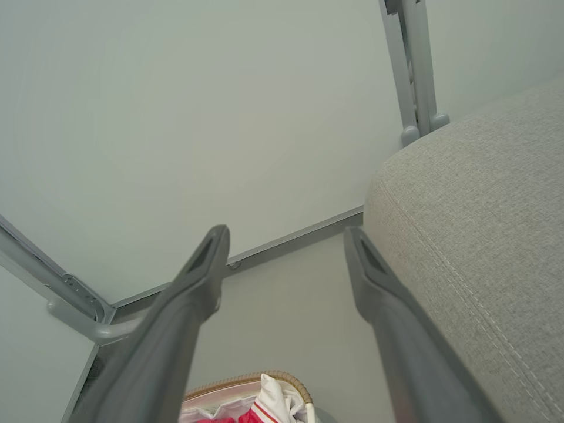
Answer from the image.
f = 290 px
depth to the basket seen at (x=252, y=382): 43.5 centimeters
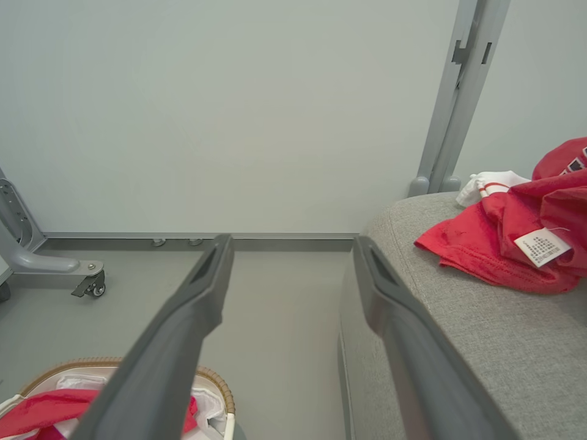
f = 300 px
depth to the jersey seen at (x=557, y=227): 23.4 centimeters
